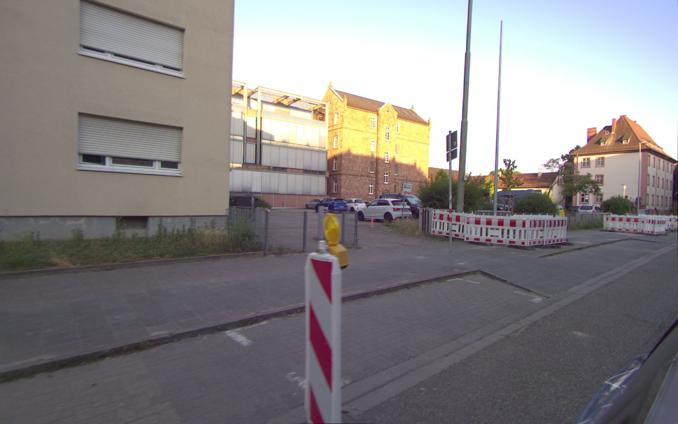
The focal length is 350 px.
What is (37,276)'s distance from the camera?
5.81 meters

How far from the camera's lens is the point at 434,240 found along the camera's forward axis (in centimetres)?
1352

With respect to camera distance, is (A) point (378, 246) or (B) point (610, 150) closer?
(A) point (378, 246)

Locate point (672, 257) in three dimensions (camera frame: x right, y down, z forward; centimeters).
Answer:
(1081, 152, 1120)

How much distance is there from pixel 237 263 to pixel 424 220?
34.7ft

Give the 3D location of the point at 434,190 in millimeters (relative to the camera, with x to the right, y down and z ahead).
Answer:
(5146, -869, 17977)

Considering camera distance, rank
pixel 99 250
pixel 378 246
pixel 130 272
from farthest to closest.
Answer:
pixel 378 246 → pixel 99 250 → pixel 130 272

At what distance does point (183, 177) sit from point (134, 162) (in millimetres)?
1353

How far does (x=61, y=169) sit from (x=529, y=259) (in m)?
12.4

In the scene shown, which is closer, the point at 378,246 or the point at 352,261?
the point at 352,261

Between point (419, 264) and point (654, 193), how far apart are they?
7567cm

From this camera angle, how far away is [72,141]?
8.69 metres

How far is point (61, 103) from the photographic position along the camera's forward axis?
28.1ft

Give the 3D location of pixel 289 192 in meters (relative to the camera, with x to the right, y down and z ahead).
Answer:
(-6.83, -2.33, 53.27)

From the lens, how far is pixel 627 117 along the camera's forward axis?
214 ft

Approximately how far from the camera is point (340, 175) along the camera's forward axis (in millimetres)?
59588

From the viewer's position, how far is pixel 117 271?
6.45 metres

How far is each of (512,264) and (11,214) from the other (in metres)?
12.0

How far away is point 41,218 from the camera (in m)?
8.46

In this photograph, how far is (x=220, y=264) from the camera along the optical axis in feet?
24.3

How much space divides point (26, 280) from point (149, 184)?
14.8 ft

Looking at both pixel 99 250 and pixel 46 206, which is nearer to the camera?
pixel 99 250

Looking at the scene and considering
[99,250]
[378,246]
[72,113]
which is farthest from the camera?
[378,246]
